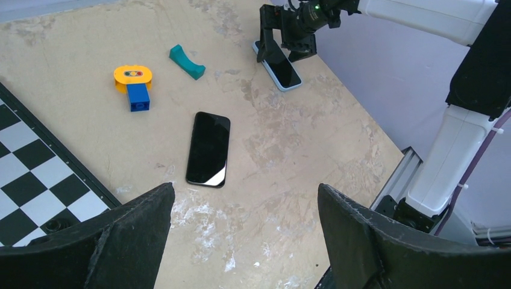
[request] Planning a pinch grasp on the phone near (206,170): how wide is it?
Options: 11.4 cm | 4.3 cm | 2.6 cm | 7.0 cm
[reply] 7.0 cm
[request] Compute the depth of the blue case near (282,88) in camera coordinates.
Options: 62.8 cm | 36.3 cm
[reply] 62.8 cm
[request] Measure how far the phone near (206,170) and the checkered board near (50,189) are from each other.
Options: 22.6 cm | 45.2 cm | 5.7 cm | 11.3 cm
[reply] 22.6 cm
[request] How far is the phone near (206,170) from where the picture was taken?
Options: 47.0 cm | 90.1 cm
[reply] 47.0 cm
